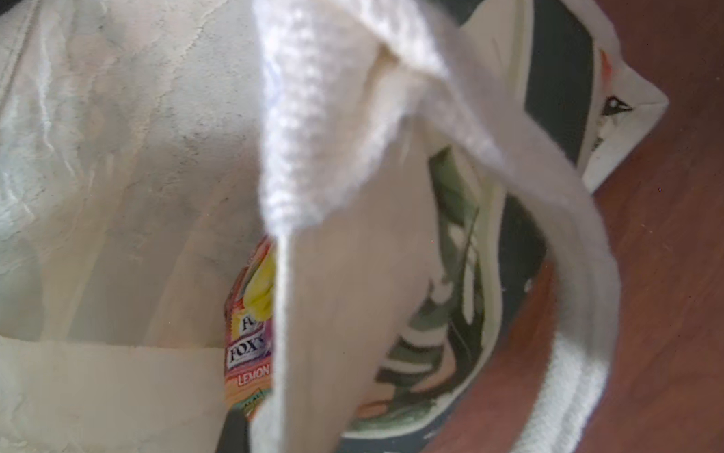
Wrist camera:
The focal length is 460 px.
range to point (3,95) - 0.171 meters
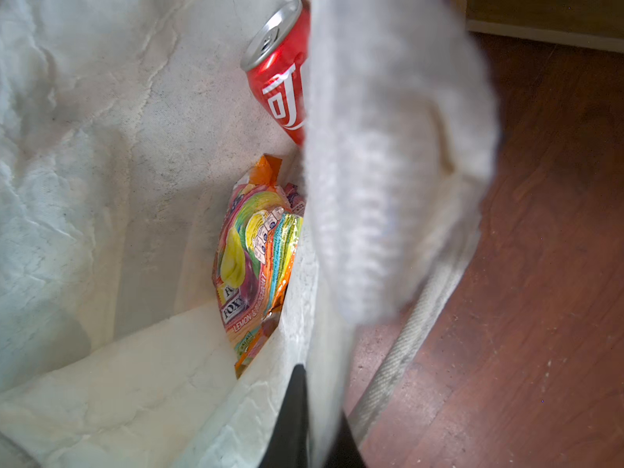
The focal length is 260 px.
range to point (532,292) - 0.200 meters
